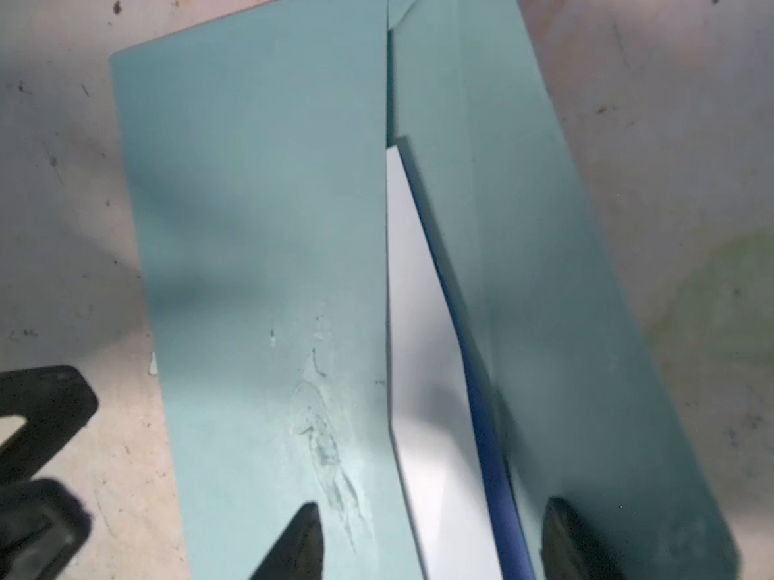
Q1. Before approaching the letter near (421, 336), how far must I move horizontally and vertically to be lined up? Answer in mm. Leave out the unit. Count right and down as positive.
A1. 0, -20

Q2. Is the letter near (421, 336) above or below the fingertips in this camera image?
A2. above

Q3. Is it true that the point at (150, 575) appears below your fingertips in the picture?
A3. yes

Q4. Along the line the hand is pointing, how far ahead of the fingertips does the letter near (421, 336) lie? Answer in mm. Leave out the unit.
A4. 36

